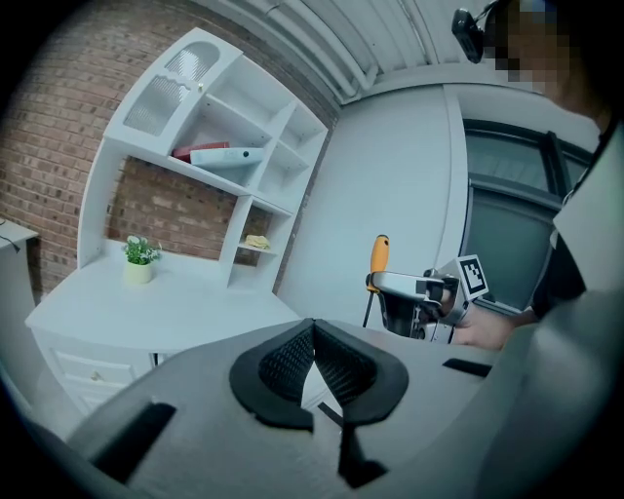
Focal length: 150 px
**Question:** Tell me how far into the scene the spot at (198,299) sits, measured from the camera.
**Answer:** 50.8 cm

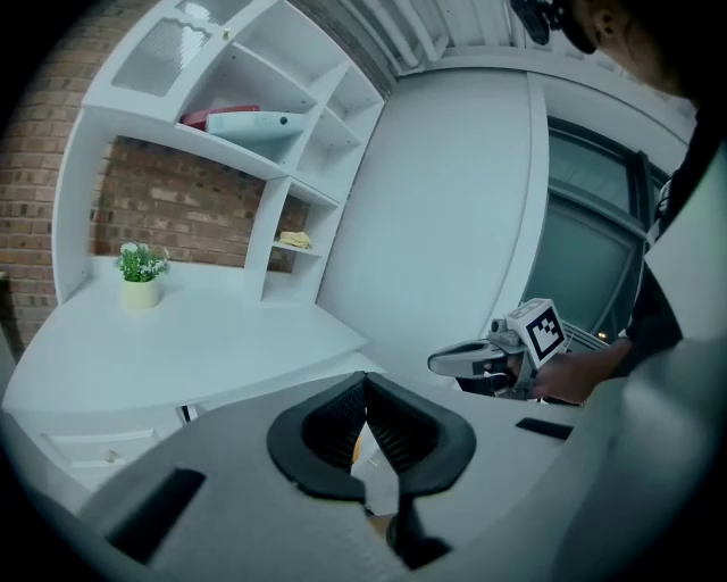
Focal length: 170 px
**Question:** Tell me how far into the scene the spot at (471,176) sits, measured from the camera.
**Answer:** 70.8 cm

